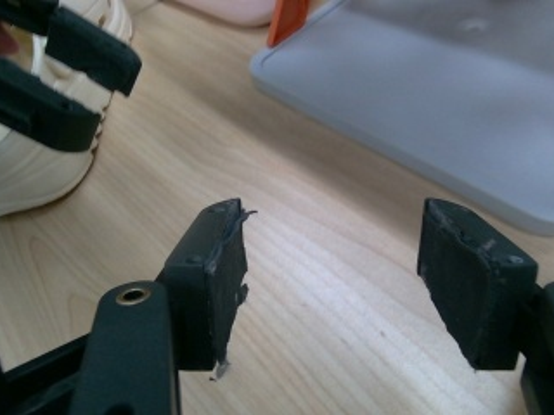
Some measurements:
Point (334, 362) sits 17 centimeters from the camera.
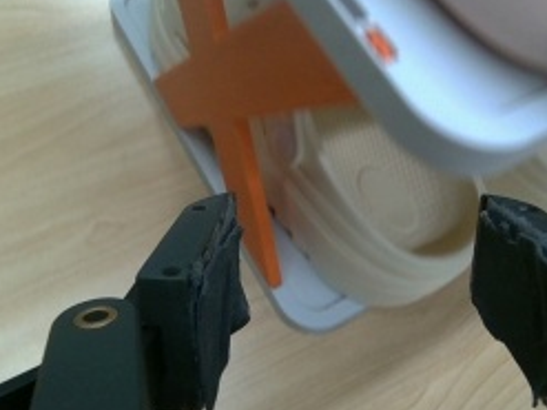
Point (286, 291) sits 24 centimeters from the camera.
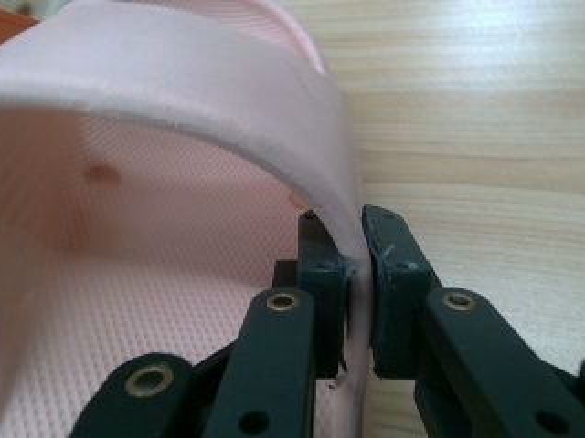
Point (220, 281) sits 16 centimeters from the camera.
